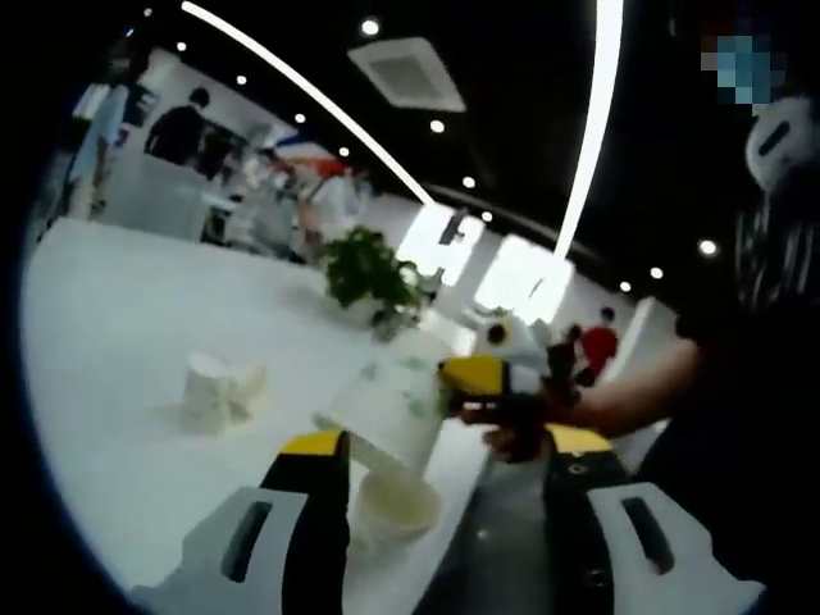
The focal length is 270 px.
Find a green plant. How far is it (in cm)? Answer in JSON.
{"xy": [363, 268], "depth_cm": 76.9}
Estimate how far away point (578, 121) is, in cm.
179.6
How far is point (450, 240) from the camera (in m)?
2.233
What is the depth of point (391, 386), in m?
0.142
